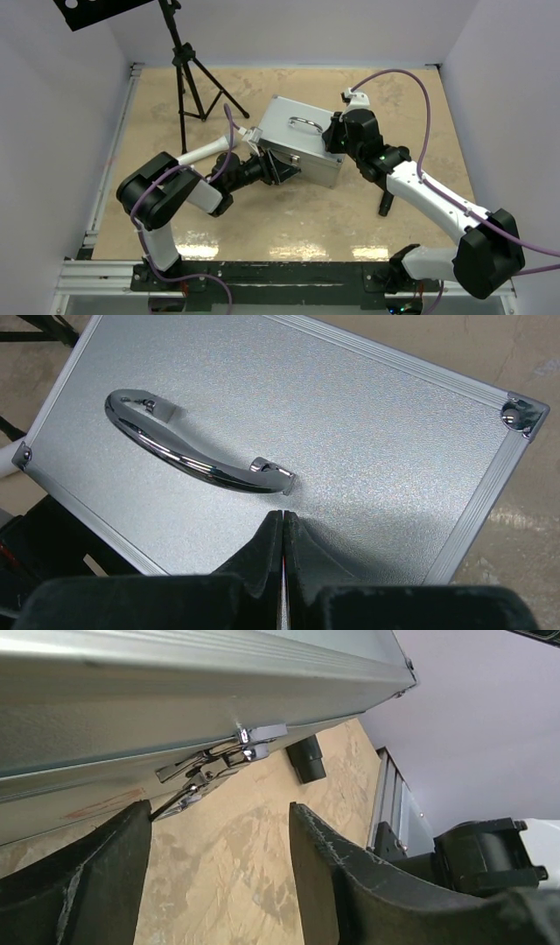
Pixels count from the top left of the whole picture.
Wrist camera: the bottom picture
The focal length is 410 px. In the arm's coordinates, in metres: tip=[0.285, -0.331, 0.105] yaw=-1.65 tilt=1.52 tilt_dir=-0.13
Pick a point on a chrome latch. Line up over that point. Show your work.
Chrome latch: pixel (214, 766)
Going straight down, the gripper lands at: (80, 876)
Gap right in the image ≈ -0.011 m, ignoring height (the point only appears right of the landing spot because of the viewpoint)
Gap up in the image ≈ 0.011 m
Image right, in the arm's axes = (cos(yaw), sin(yaw)) = (cos(-1.65), sin(-1.65)) = (-0.079, -0.997)
Image up, in the arm's axes = (-sin(yaw), cos(yaw)) = (0.997, -0.079)
Move = gap right × image right + gap up × image up = -0.011 × (-0.079, -0.997) + 0.011 × (0.997, -0.079) = (0.012, 0.010) m
Goal = tip + move = (0.285, -0.331) + (0.012, 0.010) = (0.297, -0.321) m
Length of the move = √(0.012² + 0.010²) = 0.016 m
Lined up to begin with (within 0.02 m)? 0.016 < 0.02, so yes
